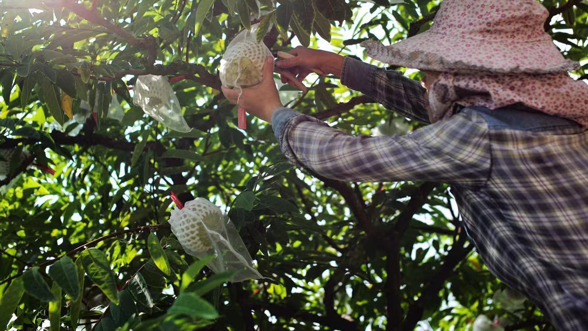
### I want to know how far pixel (545, 204) is from the fruit in mesh bag @ (196, 224). Use metres.
0.65 metres

### please estimate depth for the protective fruit bag @ (243, 65)
Use metres.
1.69 metres

### What's the camera's distance to the floral sun hat? Use metres.
1.56 metres

### Say the depth of the shirt sleeve @ (390, 154). Use metres.
1.46 metres

### distance camera pixel (122, 252)
Use metres.
2.44 metres

### Find the depth of pixel (586, 208). Use metres.
1.43 metres

### The fruit in mesh bag @ (196, 224) is how far from the camera? Use metres.
1.72 metres

